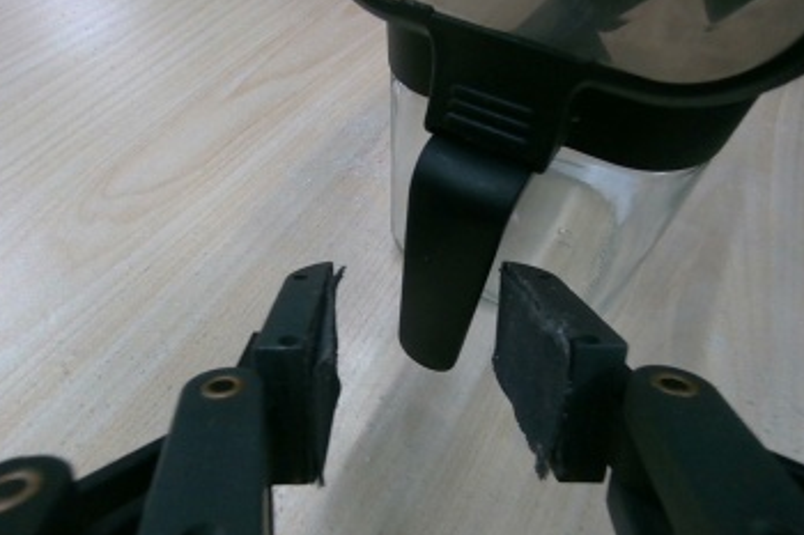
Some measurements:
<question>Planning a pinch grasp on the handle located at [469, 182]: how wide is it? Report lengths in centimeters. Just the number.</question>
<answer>1.7</answer>
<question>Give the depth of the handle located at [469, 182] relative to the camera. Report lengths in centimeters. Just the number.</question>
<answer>8.8</answer>
